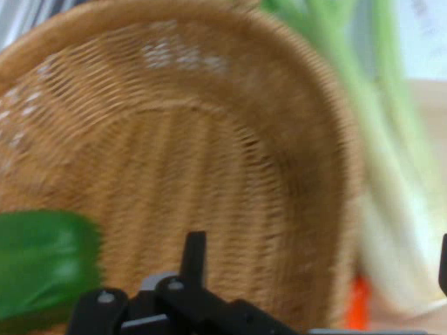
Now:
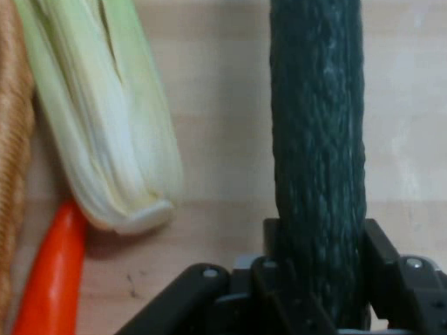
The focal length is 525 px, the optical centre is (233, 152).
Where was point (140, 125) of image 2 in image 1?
[438, 225]
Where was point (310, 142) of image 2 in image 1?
out of view
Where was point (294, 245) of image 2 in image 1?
out of view
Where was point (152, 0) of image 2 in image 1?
[425, 105]
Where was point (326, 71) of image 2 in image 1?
out of view
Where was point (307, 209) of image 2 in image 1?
out of view
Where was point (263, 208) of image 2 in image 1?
out of view
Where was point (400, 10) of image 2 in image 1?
out of view
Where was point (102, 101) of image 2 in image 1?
[406, 201]
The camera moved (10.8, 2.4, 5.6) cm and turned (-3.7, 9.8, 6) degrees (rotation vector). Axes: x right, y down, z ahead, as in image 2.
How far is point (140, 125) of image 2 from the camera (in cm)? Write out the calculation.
Match in image 1: (438, 225)
Lens distortion: small
Without the rotation = (438, 225) rotated by (3.7, -9.8, -6) degrees = (344, 172)
Parallax in x = 344 − 140 = 204 px
Pixels from centre = 344 − 233 = 111 px
Depth = (focal length × move right − pixels from centre × move ahead) ÷ parallax = (525 × 10.8 − 111 × 5.6) ÷ 204 = (5670 − 621.6) ÷ 204 = 5048.4 ÷ 204 = 24.7 cm
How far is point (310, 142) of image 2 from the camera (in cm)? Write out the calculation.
Match in image 1: out of view, so can't triangulate
Estimated depth ≈ 16.5 cm
